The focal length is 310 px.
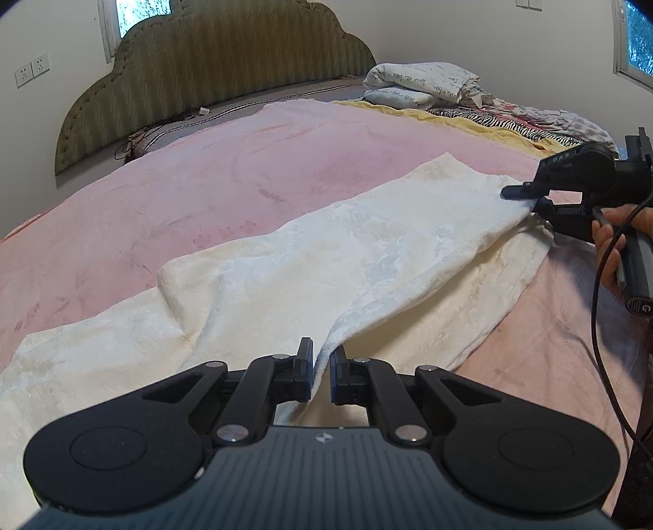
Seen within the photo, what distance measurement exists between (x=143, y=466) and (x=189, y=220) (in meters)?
0.324

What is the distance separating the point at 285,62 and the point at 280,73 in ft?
0.251

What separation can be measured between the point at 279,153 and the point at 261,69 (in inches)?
50.92

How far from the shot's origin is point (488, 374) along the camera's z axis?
163 mm

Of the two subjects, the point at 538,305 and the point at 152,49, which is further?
the point at 152,49

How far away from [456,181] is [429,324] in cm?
20.1

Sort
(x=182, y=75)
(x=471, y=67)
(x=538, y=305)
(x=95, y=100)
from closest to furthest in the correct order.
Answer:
(x=538, y=305) < (x=95, y=100) < (x=182, y=75) < (x=471, y=67)

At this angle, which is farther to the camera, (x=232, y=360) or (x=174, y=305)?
(x=174, y=305)

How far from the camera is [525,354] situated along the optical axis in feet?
0.553

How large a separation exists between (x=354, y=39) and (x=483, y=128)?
66.11 inches

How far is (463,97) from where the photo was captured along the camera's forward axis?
0.842 meters

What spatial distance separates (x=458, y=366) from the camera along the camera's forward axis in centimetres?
16.4

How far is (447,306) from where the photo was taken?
0.186 meters

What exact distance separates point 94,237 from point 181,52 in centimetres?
123.5

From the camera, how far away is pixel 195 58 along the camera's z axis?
107.4 centimetres

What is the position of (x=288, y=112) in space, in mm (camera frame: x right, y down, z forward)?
(-88, -420, 702)

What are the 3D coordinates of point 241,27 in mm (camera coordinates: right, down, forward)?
(-414, -1268, 1126)

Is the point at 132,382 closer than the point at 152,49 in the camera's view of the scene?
Yes

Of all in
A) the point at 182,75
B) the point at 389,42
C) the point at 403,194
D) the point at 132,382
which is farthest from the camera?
the point at 389,42

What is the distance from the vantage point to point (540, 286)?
8.28 inches

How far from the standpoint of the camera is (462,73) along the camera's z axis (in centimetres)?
88.7

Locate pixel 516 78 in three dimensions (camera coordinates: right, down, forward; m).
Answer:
(1.186, -1.208, 1.281)

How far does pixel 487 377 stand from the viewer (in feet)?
0.529
